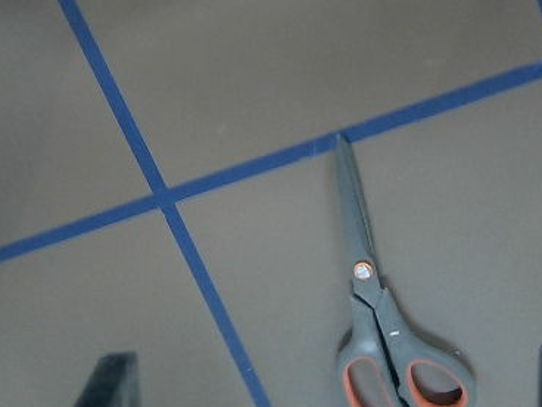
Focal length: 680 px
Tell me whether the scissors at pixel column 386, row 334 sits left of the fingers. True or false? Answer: False.
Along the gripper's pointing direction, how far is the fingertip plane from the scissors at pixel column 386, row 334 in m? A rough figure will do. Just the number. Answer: 0.23
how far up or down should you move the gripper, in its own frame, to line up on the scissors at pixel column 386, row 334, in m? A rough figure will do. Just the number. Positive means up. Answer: -0.09
